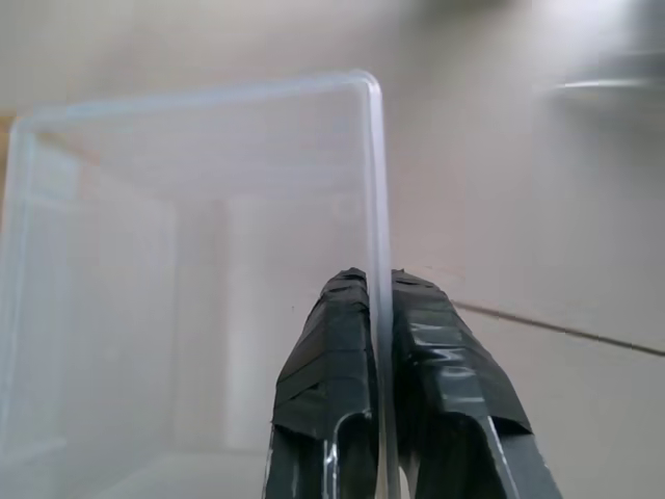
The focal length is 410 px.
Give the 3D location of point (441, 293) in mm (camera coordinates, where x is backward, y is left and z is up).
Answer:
(-77, -21, -8)

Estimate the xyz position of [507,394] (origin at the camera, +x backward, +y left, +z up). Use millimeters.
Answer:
(-60, -27, -21)

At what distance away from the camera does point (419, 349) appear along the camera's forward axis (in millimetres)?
62

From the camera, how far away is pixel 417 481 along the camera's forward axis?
6.4 cm

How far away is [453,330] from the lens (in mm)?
66

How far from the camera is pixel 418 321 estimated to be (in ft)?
0.221

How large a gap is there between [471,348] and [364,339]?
0.017m

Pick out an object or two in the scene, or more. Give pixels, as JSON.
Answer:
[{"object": "clear box", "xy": [156, 259]}]

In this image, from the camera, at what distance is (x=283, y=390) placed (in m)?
0.062

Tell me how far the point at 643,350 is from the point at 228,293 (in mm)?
169

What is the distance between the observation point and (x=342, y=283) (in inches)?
3.34

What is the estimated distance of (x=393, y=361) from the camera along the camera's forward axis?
0.227ft

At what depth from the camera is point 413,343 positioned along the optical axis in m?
0.063
